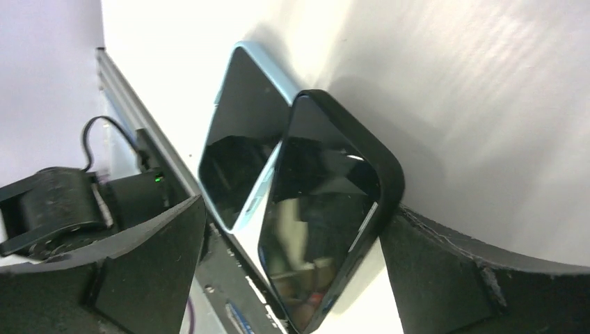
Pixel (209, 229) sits 31.9 centimeters from the camera.
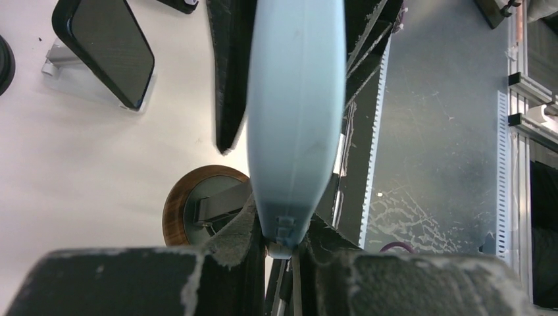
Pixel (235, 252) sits 7.2 centimeters from the camera.
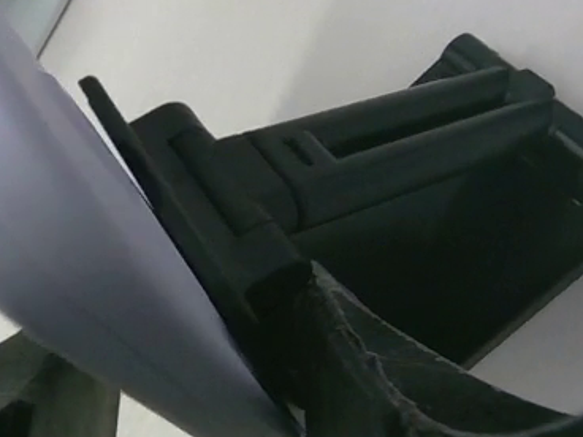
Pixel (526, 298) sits 17.1 centimeters from the camera.
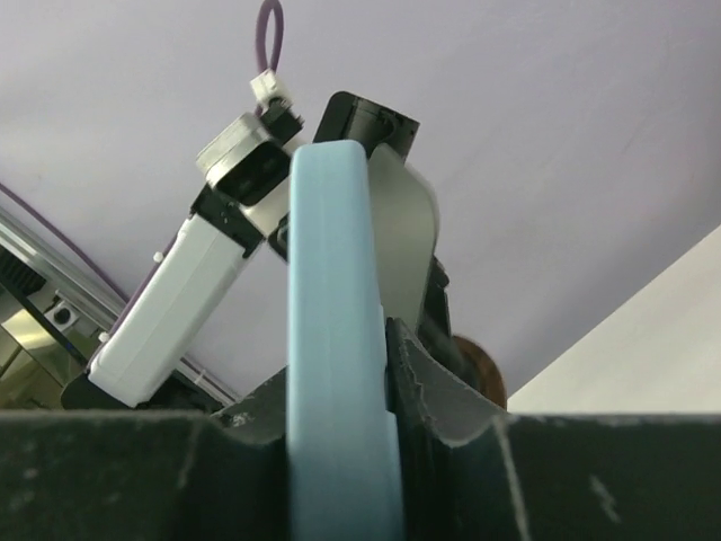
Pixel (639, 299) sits 63.2 centimeters from the camera.
